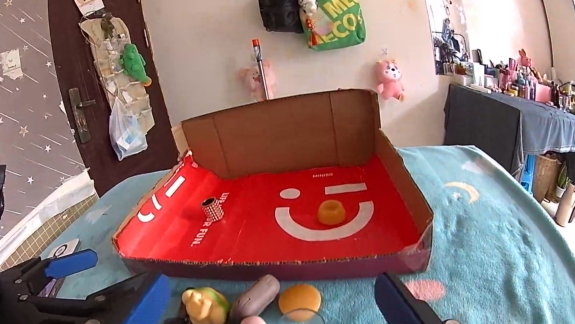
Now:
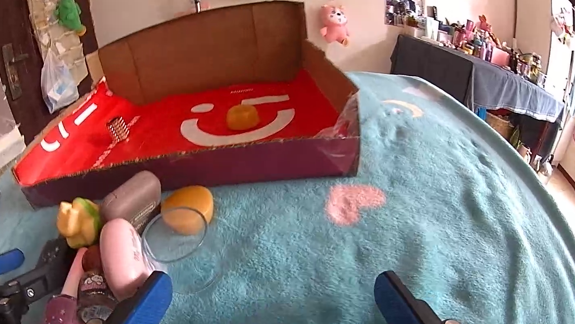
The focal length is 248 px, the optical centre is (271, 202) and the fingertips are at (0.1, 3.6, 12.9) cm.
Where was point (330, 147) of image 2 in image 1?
[410, 258]
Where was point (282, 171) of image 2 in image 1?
[371, 273]
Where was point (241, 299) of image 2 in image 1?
out of view
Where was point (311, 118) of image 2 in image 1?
[389, 215]
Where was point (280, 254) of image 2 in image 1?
out of view
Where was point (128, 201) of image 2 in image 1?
[259, 301]
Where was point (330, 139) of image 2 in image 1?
[410, 253]
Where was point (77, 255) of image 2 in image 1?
out of view
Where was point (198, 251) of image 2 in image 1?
out of view
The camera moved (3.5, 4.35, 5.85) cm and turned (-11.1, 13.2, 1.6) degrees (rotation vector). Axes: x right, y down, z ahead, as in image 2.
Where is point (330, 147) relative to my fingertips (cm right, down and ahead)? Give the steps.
Same point in image 1: (410, 258)
Lens distortion: too large to triangulate
Estimated depth ≈ 16.2 cm
Right of the camera ≈ 4.0 cm
Down from the camera ≈ -3.7 cm
From the fingertips = (right, down, depth) − fingertips = (4.0, -3.7, 16.2) − (0.1, 3.6, 12.9) = (3.9, -7.3, 3.3) cm
Between the fingers? no
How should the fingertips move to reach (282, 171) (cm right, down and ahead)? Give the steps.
Same point in image 1: (371, 273)
Lens distortion: too large to triangulate
Estimated depth ≈ 18.4 cm
Right of the camera = (x − centre x) × depth / focal length = (282 − 271) × 18.4 / 248 = 0.8 cm
Down from the camera = (y − centre y) × depth / focal length = (171 − 202) × 18.4 / 248 = -2.3 cm
From the fingertips = (right, down, depth) − fingertips = (0.8, -2.3, 18.4) − (0.1, 3.6, 12.9) = (0.7, -5.9, 5.5) cm
Between the fingers? no
